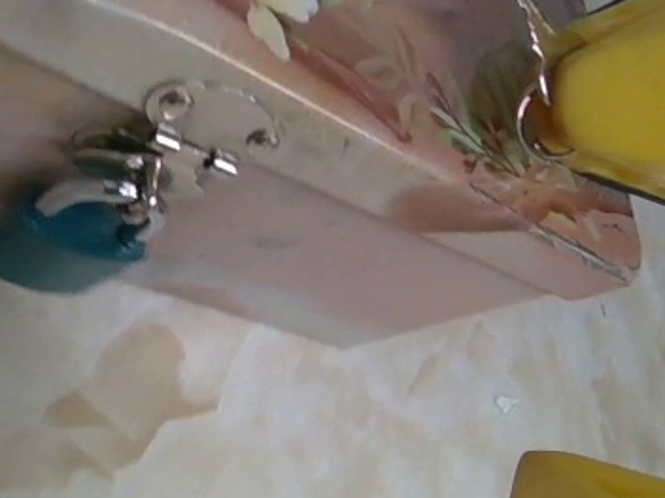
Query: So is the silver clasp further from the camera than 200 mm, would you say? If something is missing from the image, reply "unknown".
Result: No.
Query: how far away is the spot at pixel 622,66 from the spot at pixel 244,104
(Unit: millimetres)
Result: 68 mm.
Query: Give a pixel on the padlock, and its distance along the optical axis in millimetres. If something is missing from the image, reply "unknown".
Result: 61,251, 126 mm
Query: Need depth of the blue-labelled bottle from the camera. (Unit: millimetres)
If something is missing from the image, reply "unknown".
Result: unknown
